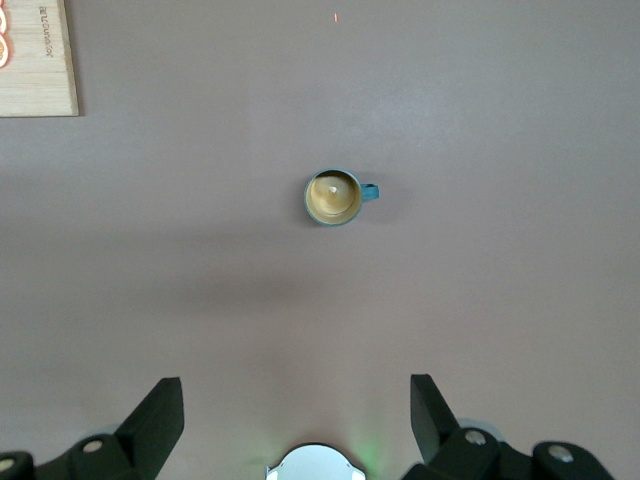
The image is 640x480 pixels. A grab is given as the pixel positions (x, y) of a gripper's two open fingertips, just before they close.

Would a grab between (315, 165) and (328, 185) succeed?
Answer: Yes

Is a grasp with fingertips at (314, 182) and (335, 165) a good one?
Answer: No

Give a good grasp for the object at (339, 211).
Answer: [[335, 197], [359, 229]]

